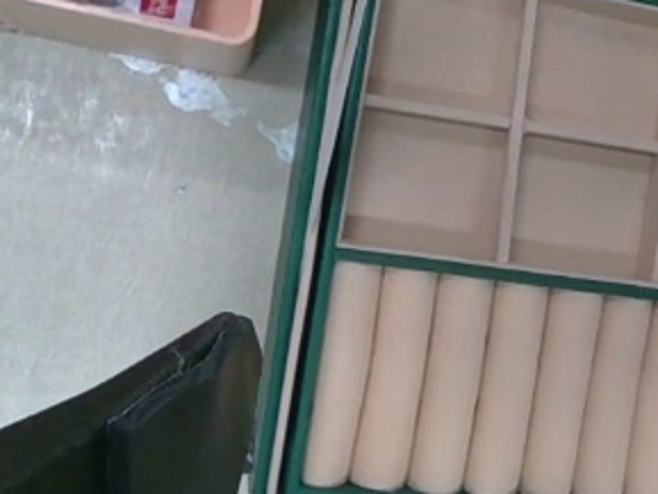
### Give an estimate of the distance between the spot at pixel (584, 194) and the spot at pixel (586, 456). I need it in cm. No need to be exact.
Approximately 8 cm.

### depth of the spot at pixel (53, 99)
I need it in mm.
Approximately 317 mm.

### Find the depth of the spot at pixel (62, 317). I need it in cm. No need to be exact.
Approximately 32 cm.

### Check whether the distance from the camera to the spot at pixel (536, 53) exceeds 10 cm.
Yes.

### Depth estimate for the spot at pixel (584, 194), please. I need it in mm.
Approximately 288 mm.

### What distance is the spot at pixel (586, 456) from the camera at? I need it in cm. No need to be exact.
Approximately 28 cm.

